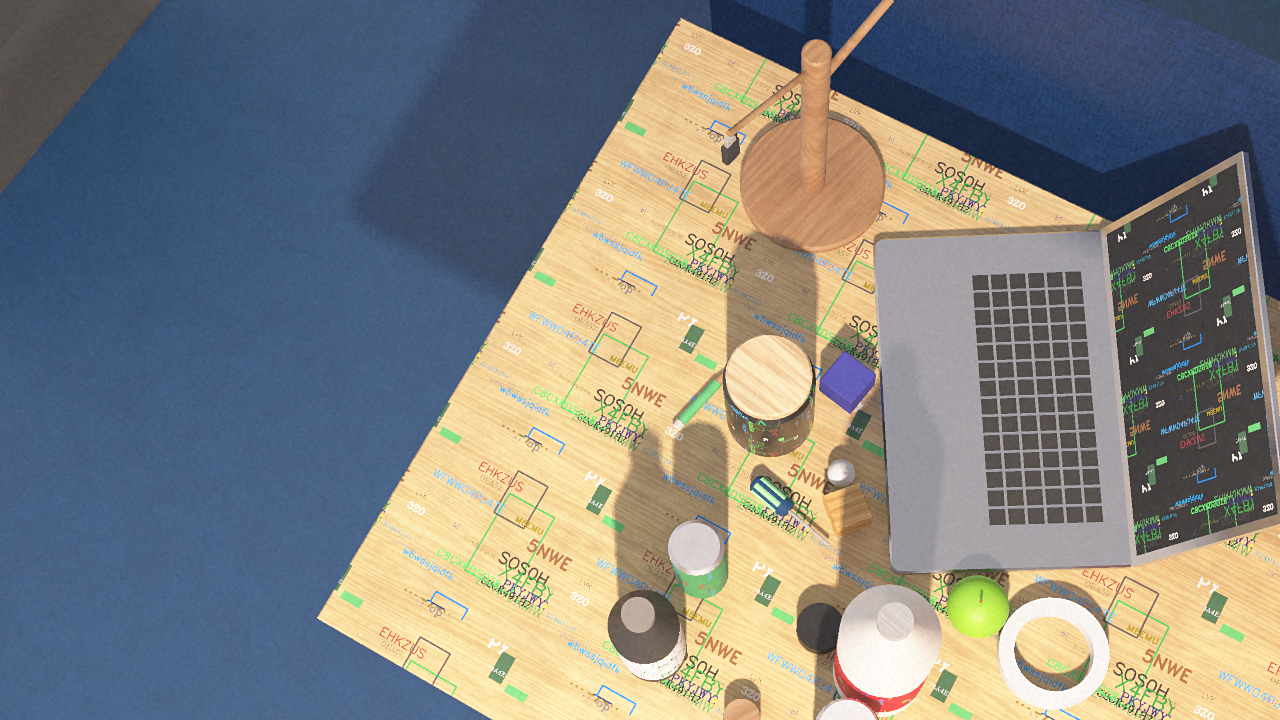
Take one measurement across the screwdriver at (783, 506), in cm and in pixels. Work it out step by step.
True size: about 9.8 cm
Opposite edges: (753, 480), (828, 544)
Size in the image = sqrt((828 - 753)^2 + (544 - 480)^2) = 99 px
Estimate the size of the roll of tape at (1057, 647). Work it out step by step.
True size: about 10.8 cm
Opposite edges: (1013, 692), (1091, 614)
Size in the image = sqrt((1091 - 1013)^2 + (692 - 614)^2) = 110 px
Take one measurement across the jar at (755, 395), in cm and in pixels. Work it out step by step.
True size: about 8.5 cm
Opposite edges: (724, 395), (814, 395)
Size in the image = 814 - 724 = 90 px
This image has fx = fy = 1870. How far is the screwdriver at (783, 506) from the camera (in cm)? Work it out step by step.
Depth = focal length * true size / size in the image = 1870 * 9.8 / 99 = 185.1 cm
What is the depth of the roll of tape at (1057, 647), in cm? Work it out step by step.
Depth = focal length * true size / size in the image = 1870 * 10.8 / 110 = 183.6 cm
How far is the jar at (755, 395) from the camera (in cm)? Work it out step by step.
Depth = focal length * true size / size in the image = 1870 * 8.5 / 90 = 176.6 cm
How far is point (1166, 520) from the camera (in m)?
1.788
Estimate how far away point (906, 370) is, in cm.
190.6
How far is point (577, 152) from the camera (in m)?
3.036
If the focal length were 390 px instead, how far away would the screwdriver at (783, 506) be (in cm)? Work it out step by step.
Depth = focal length * true size / size in the image = 390 * 9.8 / 99 = 38.6 cm
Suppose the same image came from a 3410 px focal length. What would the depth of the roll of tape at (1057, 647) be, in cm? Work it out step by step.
Depth = focal length * true size / size in the image = 3410 * 10.8 / 110 = 334.8 cm
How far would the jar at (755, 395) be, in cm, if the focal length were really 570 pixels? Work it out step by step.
Depth = focal length * true size / size in the image = 570 * 8.5 / 90 = 53.8 cm
